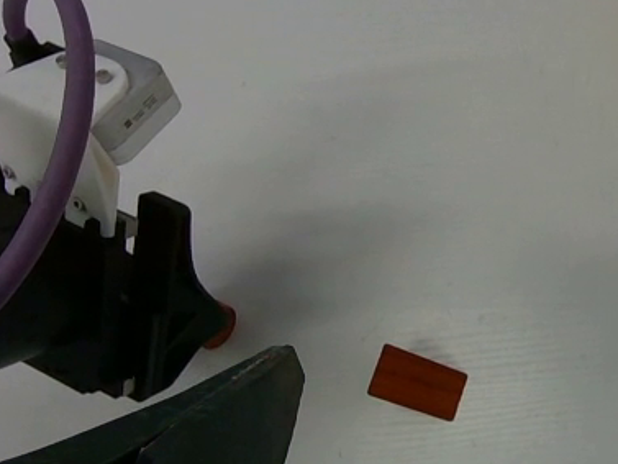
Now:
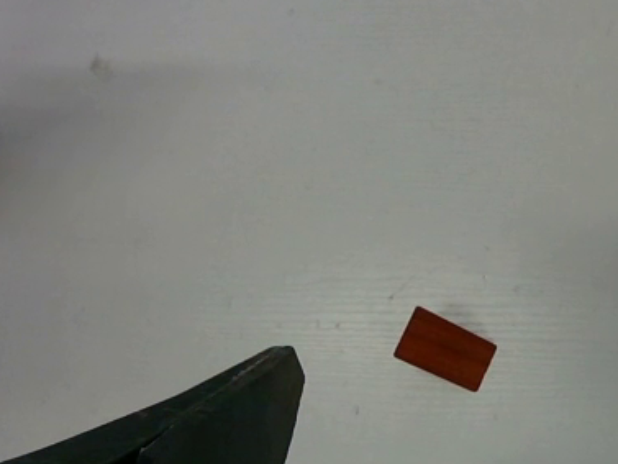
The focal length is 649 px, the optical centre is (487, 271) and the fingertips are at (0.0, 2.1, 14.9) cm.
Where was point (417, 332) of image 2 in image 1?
[388, 368]
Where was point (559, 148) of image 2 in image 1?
[509, 182]
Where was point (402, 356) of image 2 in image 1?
[376, 393]
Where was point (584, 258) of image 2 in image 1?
[543, 282]
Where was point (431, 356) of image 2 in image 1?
[405, 390]
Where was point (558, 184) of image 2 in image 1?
[510, 215]
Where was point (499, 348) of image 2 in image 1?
[470, 376]
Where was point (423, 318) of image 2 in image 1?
[393, 355]
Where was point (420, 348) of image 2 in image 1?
[392, 384]
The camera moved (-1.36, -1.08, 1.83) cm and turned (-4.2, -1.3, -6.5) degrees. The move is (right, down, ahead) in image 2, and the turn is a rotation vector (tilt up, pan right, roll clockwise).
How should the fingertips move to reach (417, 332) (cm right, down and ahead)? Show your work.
In image 1: (388, 368)
Lens distortion: small
Corrected for the turn = (388, 368) rotated by (4.2, 1.3, 6.5) degrees = (396, 309)
Shift in y = 309 - 332 = -23 px
Pixels from centre = 309 - 271 = 38 px
Depth = (focal length * move down - pixels from centre * move ahead) / shift = (649 * (-1.08) - 38 * 1.83) / (-23) = (-700.92 - 69.54) / (-23) = -770.46 / (-23) = 33.5 cm
Right of the camera = (x - centre x) * depth / focal length = (417 - 487) * 33.5 / 649 = -3.6 cm
Down from the camera = (y - centre y) * depth / focal length = (332 - 271) * 33.5 / 649 = 3.1 cm
From the fingertips = (right, down, depth) - fingertips = (-3.6, 3.1, 33.5) - (0.0, 2.1, 14.9) = (-3.6, 1.0, 18.6) cm
Between the fingers? no
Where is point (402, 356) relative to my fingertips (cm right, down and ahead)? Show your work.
In image 1: (376, 393)
Lens distortion: small
Corrected for the turn = (376, 393) rotated by (4.2, 1.3, 6.5) degrees = (382, 332)
Shift in y = 332 - 356 = -24 px
Pixels from centre = 332 - 271 = 61 px
Depth = (focal length * move down - pixels from centre * move ahead) / shift = (649 * (-1.08) - 61 * 1.83) / (-24) = (-700.92 - 111.63) / (-24) = -812.55 / (-24) = 33.9 cm
Right of the camera = (x - centre x) * depth / focal length = (402 - 487) * 33.9 / 649 = -4.4 cm
Down from the camera = (y - centre y) * depth / focal length = (356 - 271) * 33.9 / 649 = 4.4 cm
From the fingertips = (right, down, depth) - fingertips = (-4.4, 4.4, 33.9) - (0.0, 2.1, 14.9) = (-4.4, 2.3, 19.0) cm
Between the fingers? no
